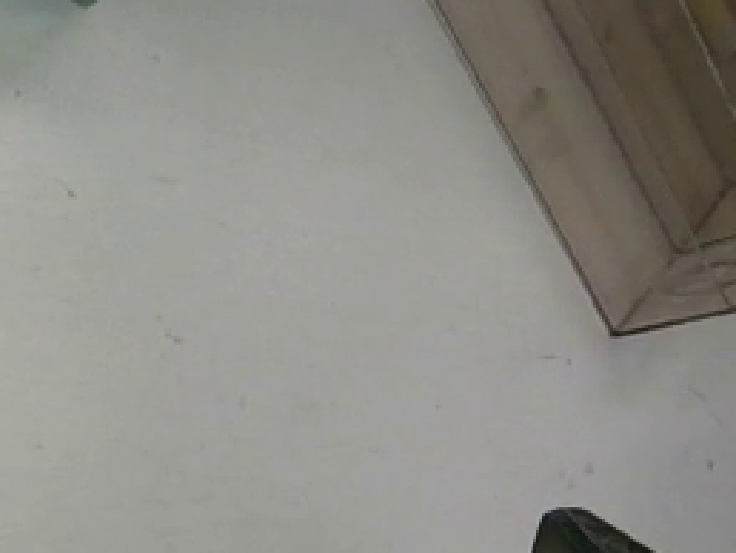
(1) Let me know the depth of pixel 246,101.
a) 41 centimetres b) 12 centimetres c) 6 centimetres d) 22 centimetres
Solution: a
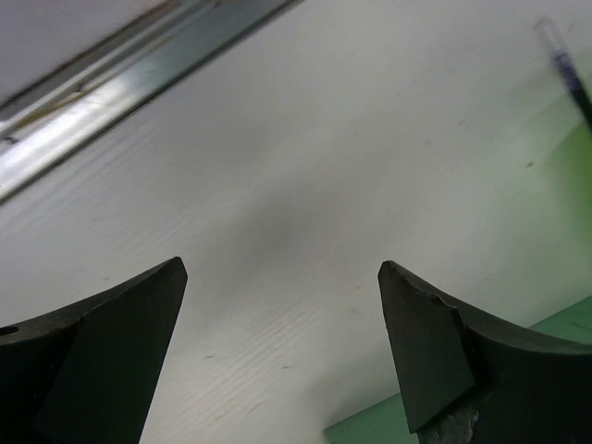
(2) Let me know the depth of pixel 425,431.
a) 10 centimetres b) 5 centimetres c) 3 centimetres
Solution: a
